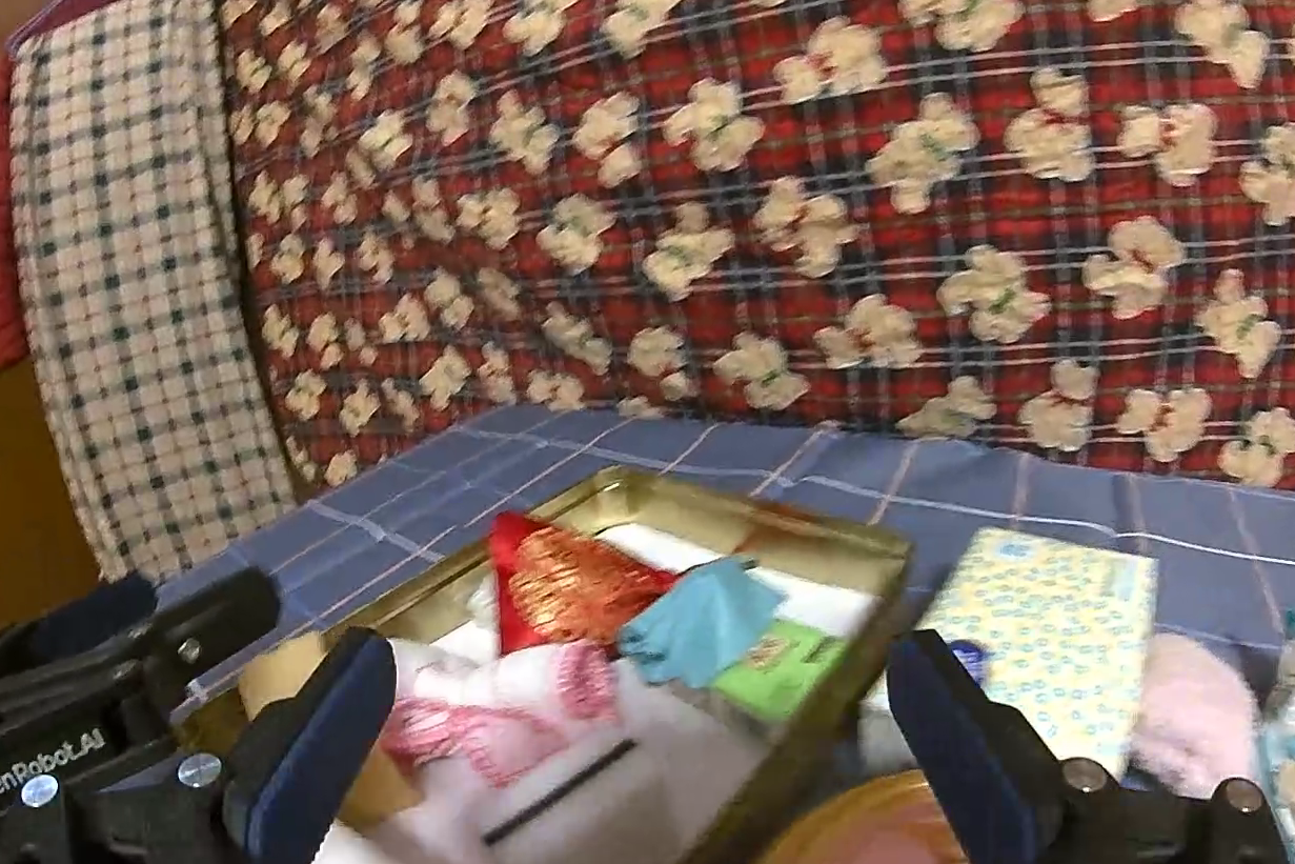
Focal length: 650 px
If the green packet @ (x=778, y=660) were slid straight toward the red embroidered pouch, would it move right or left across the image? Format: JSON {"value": "left"}
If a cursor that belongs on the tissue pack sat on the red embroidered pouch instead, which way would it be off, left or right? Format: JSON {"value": "left"}
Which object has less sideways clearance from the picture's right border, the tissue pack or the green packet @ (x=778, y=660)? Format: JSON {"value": "the tissue pack"}
